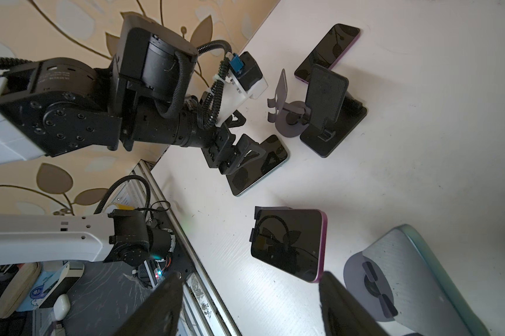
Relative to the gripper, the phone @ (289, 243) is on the right.
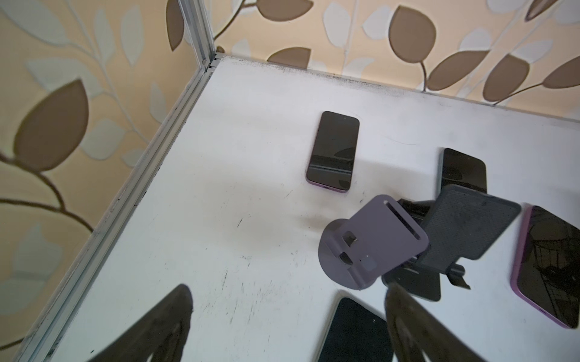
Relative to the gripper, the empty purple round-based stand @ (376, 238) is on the right.
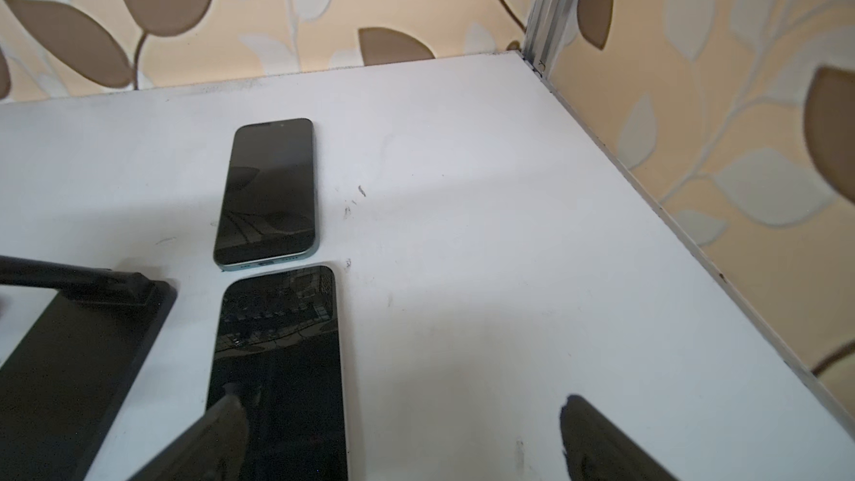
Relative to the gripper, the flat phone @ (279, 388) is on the left.
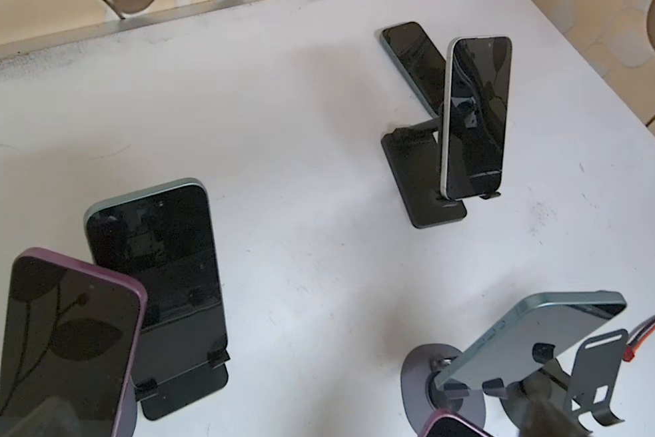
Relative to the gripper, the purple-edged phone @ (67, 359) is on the left.
